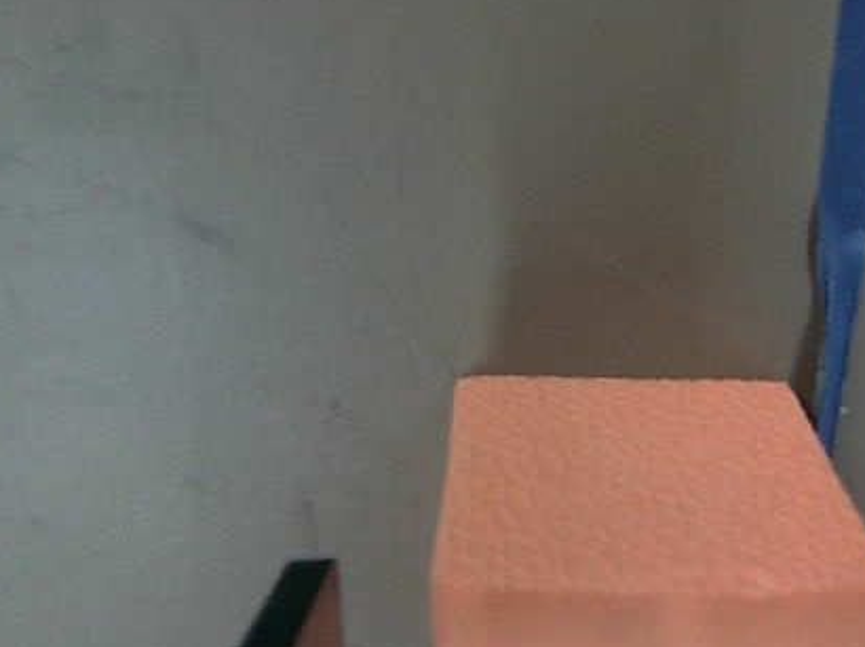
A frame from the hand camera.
To center the orange block on the tool axis, the gripper moves 0 centimeters right and 2 centimeters up.
